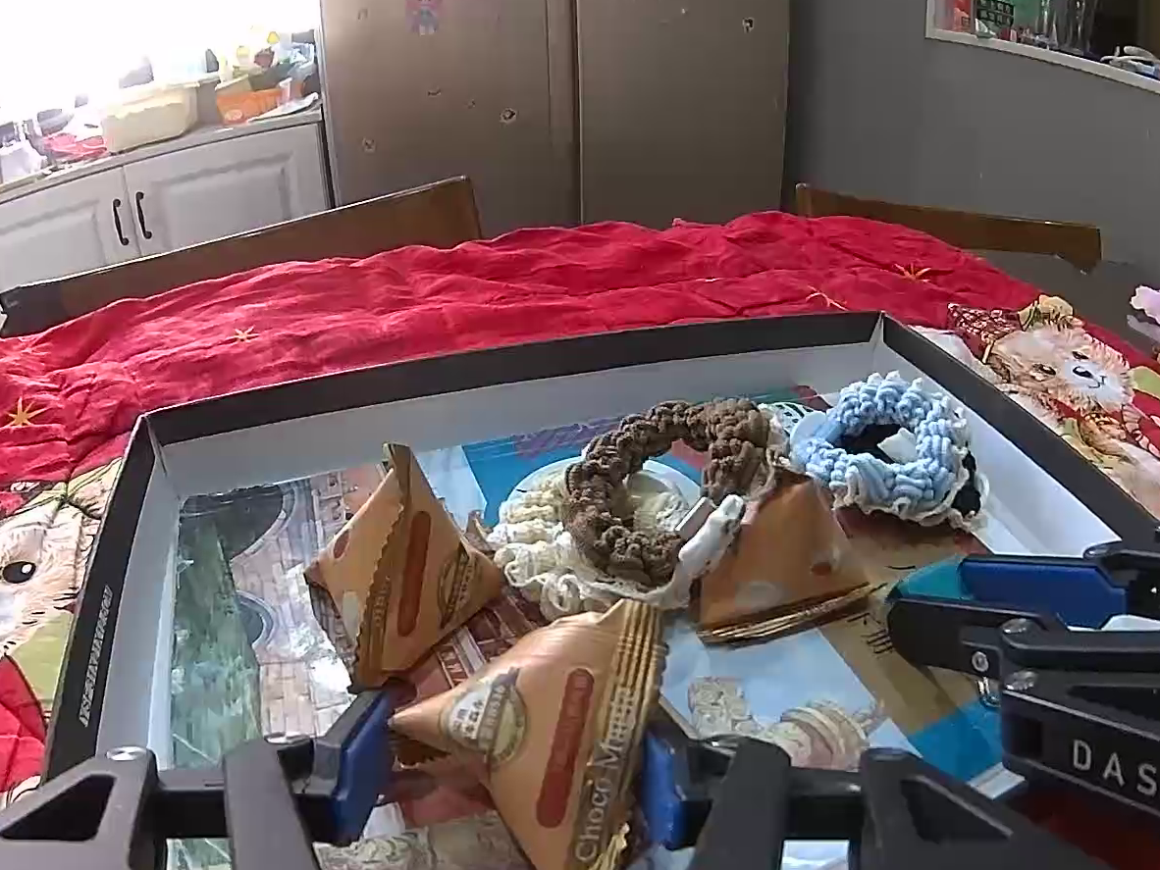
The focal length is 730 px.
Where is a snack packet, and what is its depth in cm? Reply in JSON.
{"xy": [551, 723], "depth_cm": 13.2}
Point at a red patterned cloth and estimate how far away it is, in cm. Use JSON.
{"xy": [37, 409], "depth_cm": 32.9}
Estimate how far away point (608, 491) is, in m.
0.208
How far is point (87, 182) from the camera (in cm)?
130.2
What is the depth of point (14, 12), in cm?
129.6
